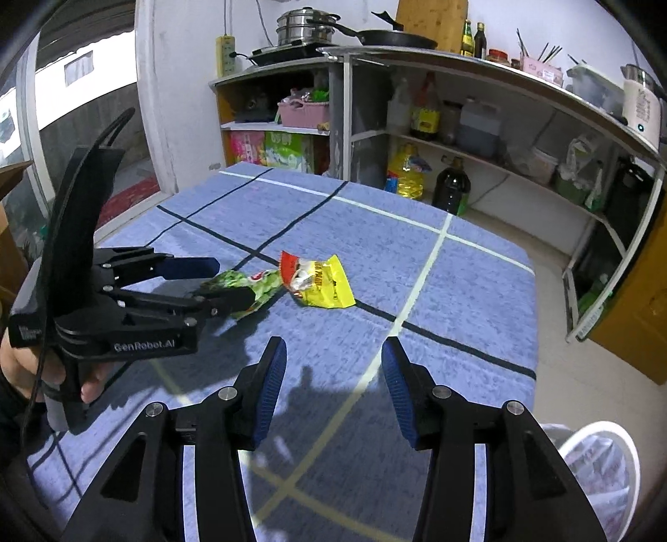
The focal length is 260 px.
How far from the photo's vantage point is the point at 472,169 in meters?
0.90

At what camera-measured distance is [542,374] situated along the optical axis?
21.58 inches

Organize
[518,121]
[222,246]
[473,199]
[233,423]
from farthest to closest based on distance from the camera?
[473,199] > [518,121] > [222,246] > [233,423]

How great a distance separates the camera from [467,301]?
219mm

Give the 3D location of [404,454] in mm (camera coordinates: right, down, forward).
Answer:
(46, 109, 130)

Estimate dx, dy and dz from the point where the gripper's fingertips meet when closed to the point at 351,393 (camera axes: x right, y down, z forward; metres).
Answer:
(0.012, 0.041, 0.034)

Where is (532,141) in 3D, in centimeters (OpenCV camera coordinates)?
(79.9, -55.2, 67.4)

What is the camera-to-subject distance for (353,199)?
353 millimetres

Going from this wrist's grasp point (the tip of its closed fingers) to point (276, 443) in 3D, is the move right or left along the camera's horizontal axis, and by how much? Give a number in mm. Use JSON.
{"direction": "left", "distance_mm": 36}

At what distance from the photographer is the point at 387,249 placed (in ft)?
0.90

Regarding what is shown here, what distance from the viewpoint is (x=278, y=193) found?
1.232 ft

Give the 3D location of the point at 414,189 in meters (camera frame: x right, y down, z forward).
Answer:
(0.359, -0.395, 1.023)

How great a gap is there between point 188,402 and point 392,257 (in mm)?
233

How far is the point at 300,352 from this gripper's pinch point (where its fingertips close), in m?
0.06

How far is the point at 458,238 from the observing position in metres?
0.29

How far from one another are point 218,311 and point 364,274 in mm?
142

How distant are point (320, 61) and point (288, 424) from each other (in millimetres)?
872

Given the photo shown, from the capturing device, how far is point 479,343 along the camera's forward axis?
18.5 cm

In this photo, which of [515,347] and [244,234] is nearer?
[515,347]

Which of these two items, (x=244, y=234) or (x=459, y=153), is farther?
(x=459, y=153)

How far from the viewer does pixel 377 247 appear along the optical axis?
0.28 m

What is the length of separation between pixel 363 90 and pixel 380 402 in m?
0.94

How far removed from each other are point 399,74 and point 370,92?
164 mm

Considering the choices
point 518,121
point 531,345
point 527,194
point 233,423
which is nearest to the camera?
point 233,423

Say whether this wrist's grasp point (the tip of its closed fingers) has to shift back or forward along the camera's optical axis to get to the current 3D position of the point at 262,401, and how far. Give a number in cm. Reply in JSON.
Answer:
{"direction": "back", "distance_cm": 5.1}

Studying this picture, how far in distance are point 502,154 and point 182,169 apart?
1.38 meters
